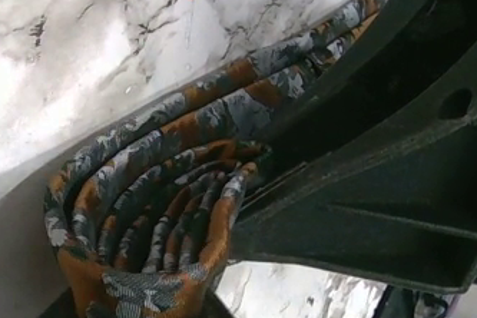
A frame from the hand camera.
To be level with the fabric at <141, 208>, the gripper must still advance 2.3 centimeters.
